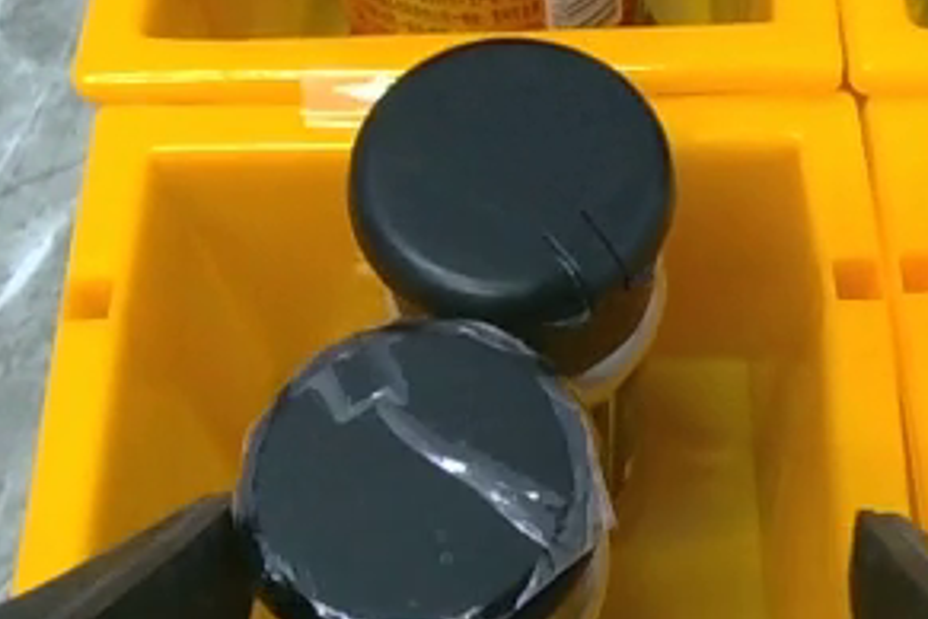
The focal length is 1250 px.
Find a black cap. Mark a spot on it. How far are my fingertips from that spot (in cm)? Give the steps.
Where the fingertips would meet: pixel (551, 533), depth ~ 14.9 cm
Black cap: pixel (511, 170), depth ~ 15.3 cm
Forward = object depth - fingertip depth = 15.3 - 14.9 = 0.4 cm
Right of the fingertips ~ -0.5 cm
Down from the fingertips ~ -4.4 cm
Total distance = sqrt(forward**2 + right**2 + down**2) = sqrt(0.4**2 + (-0.5)**2 + (-4.4)**2) = 4.4 cm
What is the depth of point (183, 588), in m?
0.122
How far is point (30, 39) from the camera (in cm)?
29.9
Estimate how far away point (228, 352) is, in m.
0.215
